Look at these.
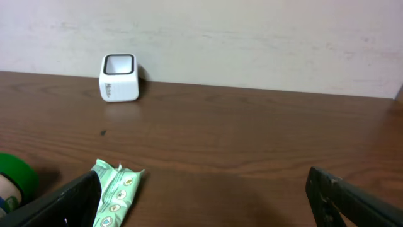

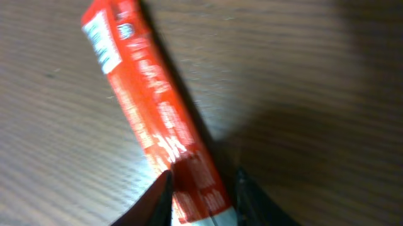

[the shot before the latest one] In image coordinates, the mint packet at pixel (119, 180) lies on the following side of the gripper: left.
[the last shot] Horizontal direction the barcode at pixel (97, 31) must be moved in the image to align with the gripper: right.
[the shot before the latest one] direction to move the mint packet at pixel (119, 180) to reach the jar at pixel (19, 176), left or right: left
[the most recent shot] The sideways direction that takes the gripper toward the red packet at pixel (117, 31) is left.
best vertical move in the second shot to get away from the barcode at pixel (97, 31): down
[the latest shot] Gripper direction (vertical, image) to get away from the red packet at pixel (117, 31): down.
